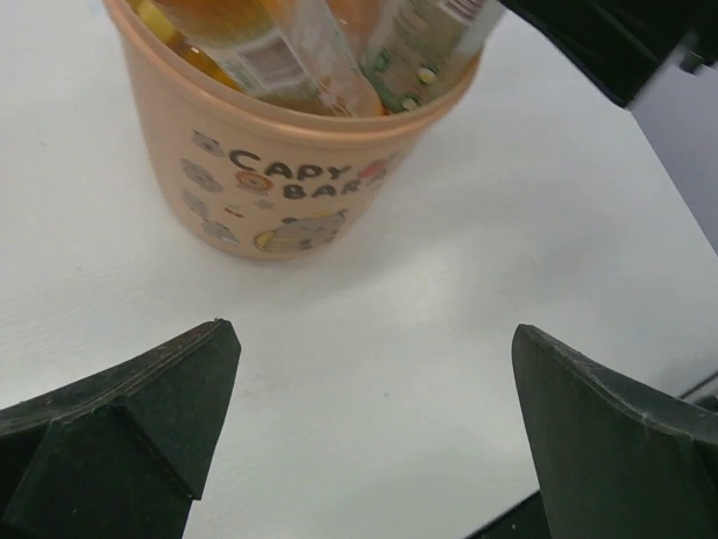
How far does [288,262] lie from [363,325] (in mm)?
95

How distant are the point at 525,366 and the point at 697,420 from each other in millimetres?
58

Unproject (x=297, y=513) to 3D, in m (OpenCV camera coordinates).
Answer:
(-0.051, 0.202, 0.416)

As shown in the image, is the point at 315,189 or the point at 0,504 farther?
the point at 315,189

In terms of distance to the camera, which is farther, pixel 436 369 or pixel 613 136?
pixel 613 136

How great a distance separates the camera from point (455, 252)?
1.796ft

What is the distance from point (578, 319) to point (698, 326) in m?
0.19

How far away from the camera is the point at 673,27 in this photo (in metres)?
0.18

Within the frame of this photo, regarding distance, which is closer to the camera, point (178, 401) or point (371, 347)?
point (178, 401)

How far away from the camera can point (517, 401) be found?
505 mm

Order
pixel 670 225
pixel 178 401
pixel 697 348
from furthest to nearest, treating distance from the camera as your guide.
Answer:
1. pixel 670 225
2. pixel 697 348
3. pixel 178 401

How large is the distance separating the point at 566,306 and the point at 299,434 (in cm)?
32.9

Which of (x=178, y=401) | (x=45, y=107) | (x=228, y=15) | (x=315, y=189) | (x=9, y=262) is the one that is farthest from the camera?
(x=45, y=107)

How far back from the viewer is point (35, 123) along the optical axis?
1.556 ft

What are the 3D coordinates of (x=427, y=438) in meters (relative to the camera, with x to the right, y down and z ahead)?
(0.064, 0.158, 0.467)

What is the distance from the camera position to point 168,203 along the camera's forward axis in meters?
0.46

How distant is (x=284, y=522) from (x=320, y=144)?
30.8 cm

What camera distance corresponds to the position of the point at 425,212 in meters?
0.56

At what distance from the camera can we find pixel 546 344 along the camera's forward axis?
0.384 ft

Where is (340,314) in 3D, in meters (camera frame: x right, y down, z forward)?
(-0.017, 0.044, 0.487)

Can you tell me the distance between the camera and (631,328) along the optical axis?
57.9 centimetres

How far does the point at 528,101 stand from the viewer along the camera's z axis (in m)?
0.66

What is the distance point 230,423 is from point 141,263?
160 mm
